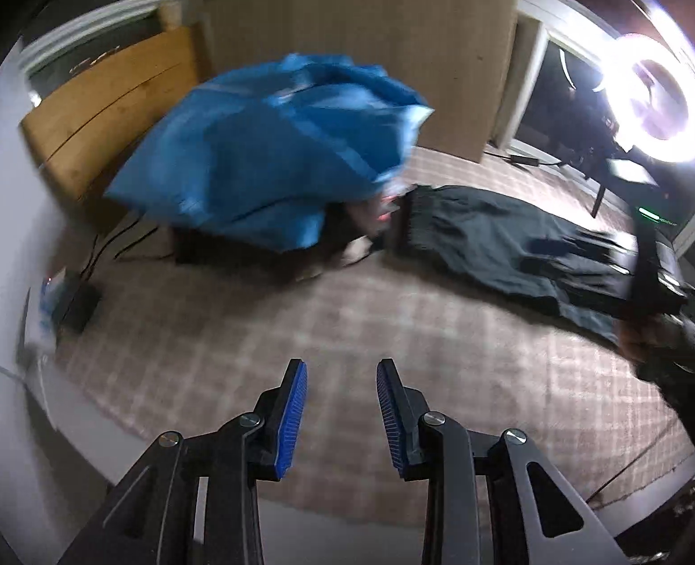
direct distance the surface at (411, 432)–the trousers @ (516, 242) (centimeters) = 32.2
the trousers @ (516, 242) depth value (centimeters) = 30.5
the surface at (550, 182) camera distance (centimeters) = 42.0
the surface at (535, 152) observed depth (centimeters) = 48.2
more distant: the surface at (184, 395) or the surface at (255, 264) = surface at (255, 264)
